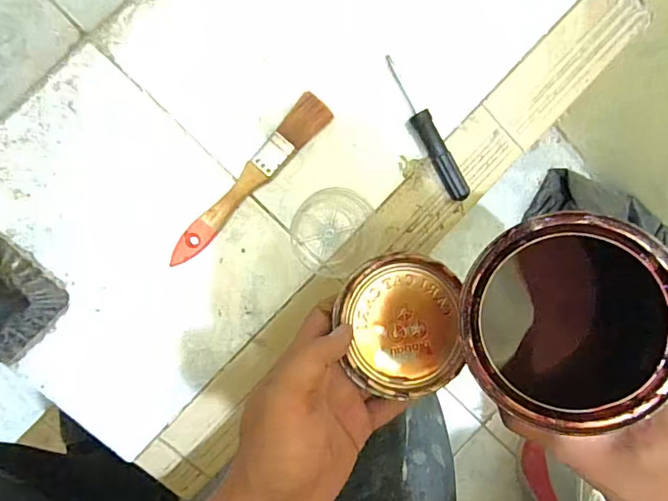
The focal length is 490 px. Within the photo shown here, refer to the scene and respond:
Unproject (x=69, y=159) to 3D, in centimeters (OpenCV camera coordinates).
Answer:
(-20.5, -7.0, 40.5)

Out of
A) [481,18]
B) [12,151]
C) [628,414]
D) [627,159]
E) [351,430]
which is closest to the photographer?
[628,414]

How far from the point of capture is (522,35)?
1.446ft

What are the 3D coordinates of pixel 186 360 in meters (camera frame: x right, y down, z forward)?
(-0.123, 0.094, 0.418)

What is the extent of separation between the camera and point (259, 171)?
407 millimetres

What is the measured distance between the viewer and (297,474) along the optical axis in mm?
273

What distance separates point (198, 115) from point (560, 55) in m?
0.324

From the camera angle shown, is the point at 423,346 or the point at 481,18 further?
the point at 481,18

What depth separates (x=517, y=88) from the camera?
0.438m

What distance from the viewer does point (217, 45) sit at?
0.418m

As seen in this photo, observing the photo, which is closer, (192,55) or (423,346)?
(423,346)

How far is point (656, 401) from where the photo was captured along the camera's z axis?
0.216 metres

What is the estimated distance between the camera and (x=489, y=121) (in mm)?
437

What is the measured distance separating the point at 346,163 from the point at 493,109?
0.142 meters

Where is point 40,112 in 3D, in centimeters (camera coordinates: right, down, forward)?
(-22.4, -10.5, 40.2)

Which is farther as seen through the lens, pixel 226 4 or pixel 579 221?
pixel 226 4

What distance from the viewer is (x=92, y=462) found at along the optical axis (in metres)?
0.477

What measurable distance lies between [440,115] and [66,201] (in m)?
0.314

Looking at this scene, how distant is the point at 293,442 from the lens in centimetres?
27.1

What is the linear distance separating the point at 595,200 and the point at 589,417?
48.0 cm

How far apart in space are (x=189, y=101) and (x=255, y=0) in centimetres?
10.2

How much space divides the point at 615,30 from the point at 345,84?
25.5cm

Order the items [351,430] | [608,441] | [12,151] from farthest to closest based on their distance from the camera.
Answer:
[12,151], [351,430], [608,441]
